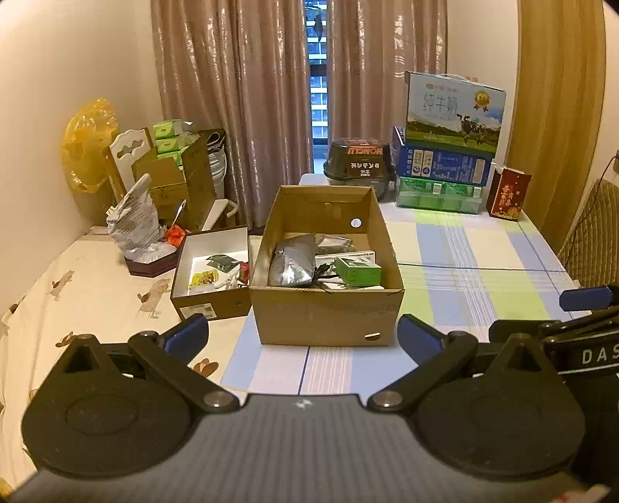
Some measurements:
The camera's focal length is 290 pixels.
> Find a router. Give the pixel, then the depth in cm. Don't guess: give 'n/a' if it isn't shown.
n/a
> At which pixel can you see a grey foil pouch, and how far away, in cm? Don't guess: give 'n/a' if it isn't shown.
(x=291, y=262), 53.2 cm
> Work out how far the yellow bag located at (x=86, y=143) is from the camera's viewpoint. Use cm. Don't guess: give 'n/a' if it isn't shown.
103.3 cm.
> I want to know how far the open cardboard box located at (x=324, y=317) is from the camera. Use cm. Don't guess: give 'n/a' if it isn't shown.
40.3 cm.
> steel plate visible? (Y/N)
N.
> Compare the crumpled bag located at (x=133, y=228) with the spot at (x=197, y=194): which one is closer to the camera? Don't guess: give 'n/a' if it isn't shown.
The crumpled bag located at (x=133, y=228).
